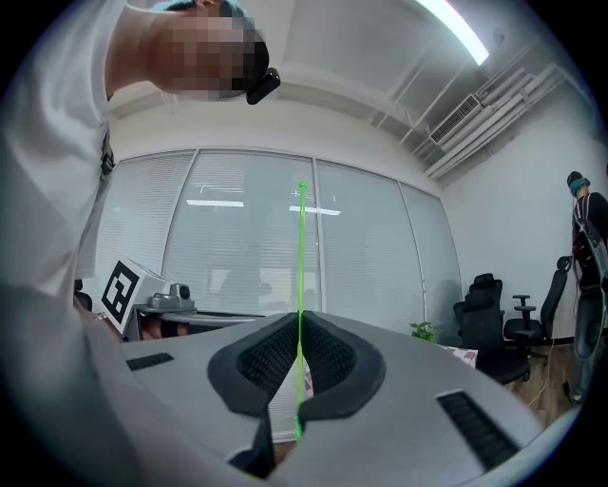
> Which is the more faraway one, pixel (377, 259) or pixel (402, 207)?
pixel (402, 207)
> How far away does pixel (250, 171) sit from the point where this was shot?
41.9 inches
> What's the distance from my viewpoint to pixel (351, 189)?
50.0 inches
